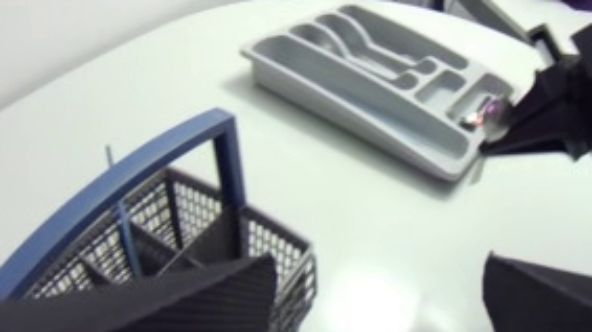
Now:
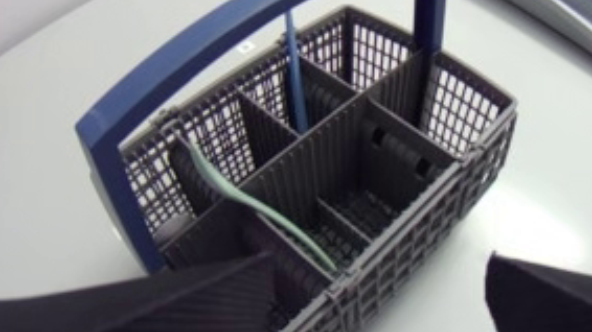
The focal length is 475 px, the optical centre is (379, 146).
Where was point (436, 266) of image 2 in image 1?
out of view
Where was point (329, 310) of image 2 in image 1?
out of view
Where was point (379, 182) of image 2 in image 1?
hidden
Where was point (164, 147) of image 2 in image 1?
hidden
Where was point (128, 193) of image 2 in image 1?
out of view
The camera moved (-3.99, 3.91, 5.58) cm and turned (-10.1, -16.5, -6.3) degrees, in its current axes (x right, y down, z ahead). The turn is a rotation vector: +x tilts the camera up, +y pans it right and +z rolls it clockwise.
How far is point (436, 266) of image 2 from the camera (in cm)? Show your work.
In image 1: out of view, so can't triangulate
Estimated depth ≈ 34.0 cm
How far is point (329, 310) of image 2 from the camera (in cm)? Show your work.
In image 1: out of view, so can't triangulate
Estimated depth ≈ 21.2 cm
